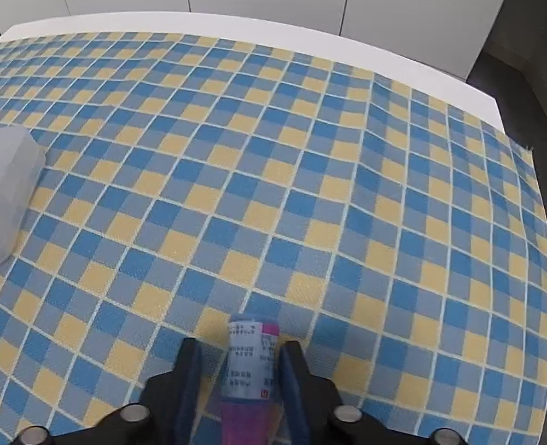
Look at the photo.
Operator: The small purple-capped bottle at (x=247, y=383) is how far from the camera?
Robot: It's about 103 mm away.
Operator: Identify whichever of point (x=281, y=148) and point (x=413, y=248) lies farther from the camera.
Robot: Point (x=281, y=148), I'd say.
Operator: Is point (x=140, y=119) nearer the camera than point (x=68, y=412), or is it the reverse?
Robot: Pretty sure it's point (x=68, y=412).
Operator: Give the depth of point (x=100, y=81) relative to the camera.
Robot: Close to 204 mm.
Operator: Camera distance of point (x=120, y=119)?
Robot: That's 184 mm.
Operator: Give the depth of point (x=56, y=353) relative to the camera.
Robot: Somewhere near 116 mm.
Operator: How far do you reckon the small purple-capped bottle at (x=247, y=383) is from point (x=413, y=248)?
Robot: Straight line: 102 mm.
